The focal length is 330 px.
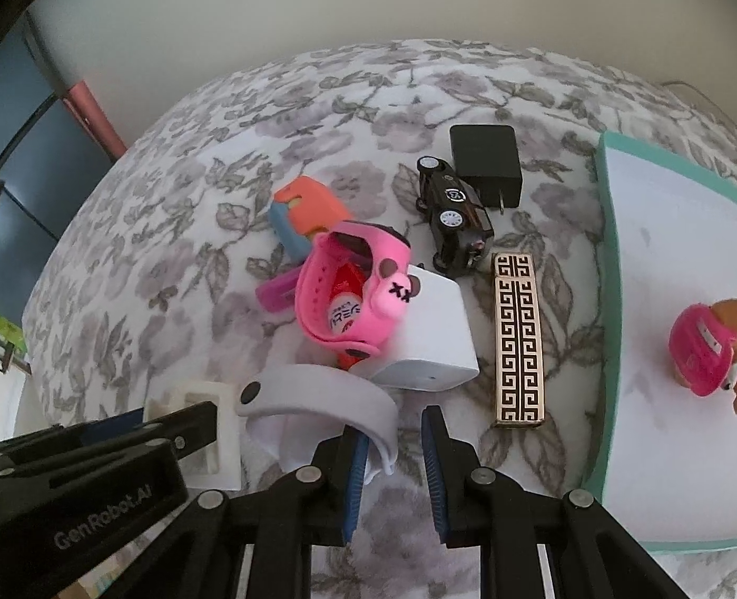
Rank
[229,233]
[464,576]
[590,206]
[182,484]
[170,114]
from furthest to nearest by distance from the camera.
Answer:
[170,114] → [229,233] → [590,206] → [464,576] → [182,484]

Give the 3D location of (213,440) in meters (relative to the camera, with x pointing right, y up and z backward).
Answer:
(-0.072, -0.062, -0.126)

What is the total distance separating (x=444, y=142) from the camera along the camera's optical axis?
0.22 m

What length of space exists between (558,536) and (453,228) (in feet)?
0.40

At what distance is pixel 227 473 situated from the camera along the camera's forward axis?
0.12 meters

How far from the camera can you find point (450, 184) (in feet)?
0.51

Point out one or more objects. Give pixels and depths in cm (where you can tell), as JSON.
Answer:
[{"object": "gold-patterned lighter", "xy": [518, 337], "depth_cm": 12.3}, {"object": "black toy car", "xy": [454, 216], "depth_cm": 14.0}, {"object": "tray", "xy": [665, 232]}, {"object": "white wristband", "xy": [323, 395], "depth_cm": 10.0}]

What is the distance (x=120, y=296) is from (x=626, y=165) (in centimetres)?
43.1

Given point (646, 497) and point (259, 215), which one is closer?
point (646, 497)

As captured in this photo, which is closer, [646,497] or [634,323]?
[646,497]

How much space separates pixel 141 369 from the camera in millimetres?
190

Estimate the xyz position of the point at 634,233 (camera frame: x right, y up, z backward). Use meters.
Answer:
(0.156, 0.044, -0.143)

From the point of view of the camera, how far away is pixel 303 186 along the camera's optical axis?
198mm

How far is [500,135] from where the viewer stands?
0.17 metres

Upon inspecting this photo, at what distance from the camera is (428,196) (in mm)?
166

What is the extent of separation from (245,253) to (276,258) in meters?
0.03

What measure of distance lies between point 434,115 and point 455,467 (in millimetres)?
262

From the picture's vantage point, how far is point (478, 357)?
0.14 metres
